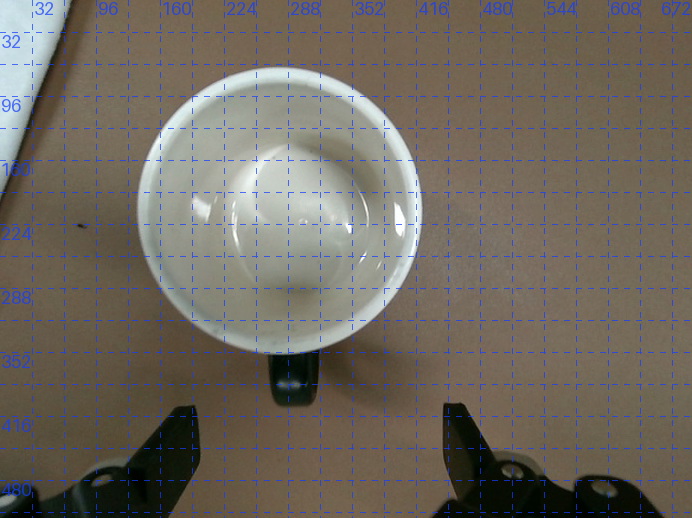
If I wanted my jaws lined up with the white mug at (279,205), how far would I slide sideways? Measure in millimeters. 24mm left
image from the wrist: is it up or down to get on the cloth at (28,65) Up
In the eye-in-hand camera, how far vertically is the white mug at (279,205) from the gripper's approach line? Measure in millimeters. 82mm up
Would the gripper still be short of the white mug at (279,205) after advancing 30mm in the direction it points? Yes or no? Yes
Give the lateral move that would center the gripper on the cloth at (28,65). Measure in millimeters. 150mm left
